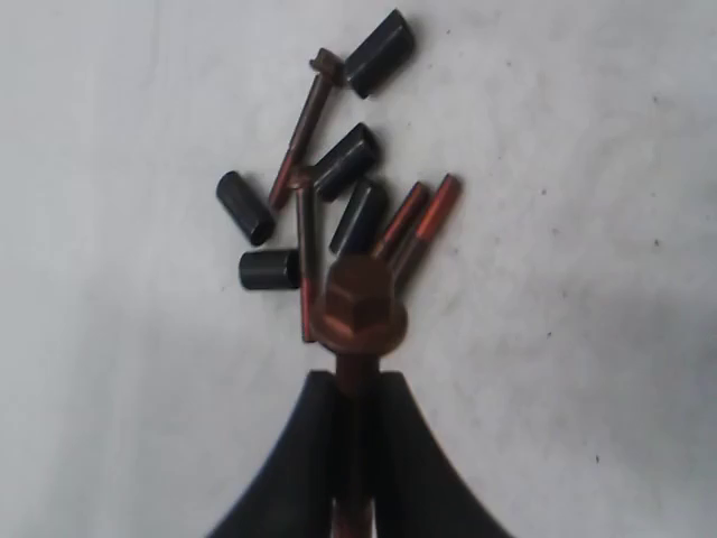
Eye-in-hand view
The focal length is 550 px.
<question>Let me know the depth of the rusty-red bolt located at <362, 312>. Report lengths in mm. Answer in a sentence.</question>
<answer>The estimated depth of the rusty-red bolt located at <362, 312> from the camera is 94 mm.</answer>
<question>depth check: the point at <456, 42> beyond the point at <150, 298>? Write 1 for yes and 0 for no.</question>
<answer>0</answer>
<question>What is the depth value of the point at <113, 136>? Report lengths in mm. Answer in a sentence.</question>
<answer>The distance between the camera and the point at <113, 136> comes out to 324 mm.</answer>
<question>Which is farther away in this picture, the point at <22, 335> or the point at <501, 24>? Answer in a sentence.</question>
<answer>Comparing the point at <22, 335> with the point at <501, 24>, the object at greater depth is the point at <22, 335>.</answer>
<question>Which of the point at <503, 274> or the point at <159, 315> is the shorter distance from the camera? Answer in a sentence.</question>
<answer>Of the two, the point at <503, 274> and the point at <159, 315>, the one nearest the camera is the point at <503, 274>.</answer>
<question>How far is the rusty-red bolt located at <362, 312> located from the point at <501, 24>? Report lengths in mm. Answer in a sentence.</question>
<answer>The distance separating the rusty-red bolt located at <362, 312> and the point at <501, 24> is roughly 172 mm.</answer>
